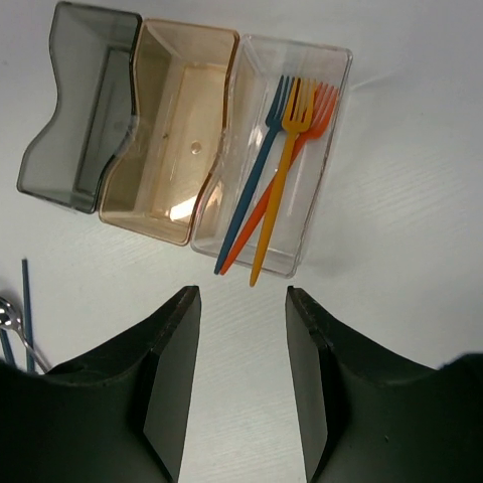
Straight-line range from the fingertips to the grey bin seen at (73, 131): 29.8 centimeters.
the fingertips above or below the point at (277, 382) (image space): Above.
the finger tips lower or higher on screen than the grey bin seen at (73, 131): Lower.
